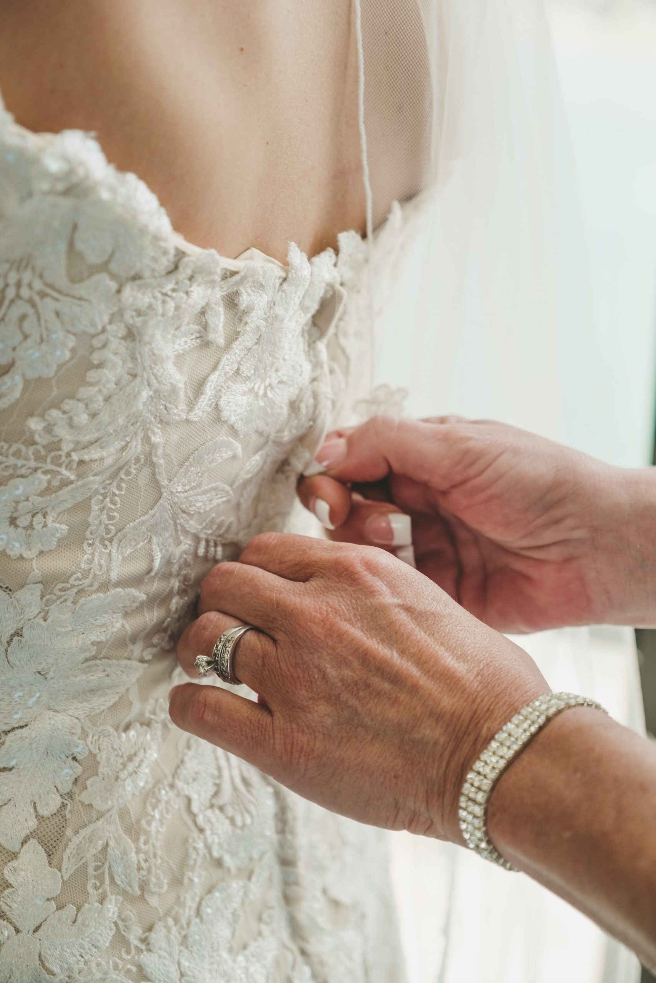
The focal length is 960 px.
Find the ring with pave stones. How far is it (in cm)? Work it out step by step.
Pixel: (223, 656)
Opposite edges: (206, 674), (243, 624)
Size in the image = sqrt((243 - 206)^2 + (674 - 624)^2) = 62 px
True size ≈ 2.1 cm
Depth = focal length * true size / size in the image = 960 * 2.1 / 62 = 32.5 cm
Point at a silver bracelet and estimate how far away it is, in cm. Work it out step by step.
Pixel: (502, 762)
Opposite edges: (464, 838), (551, 693)
Size in the image = sqrt((551 - 464)^2 + (838 - 693)^2) = 169 px
True size ≈ 5.2 cm
Depth = focal length * true size / size in the image = 960 * 5.2 / 169 = 29.5 cm
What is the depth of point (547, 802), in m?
0.284
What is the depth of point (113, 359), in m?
0.287
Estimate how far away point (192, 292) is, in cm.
29.0
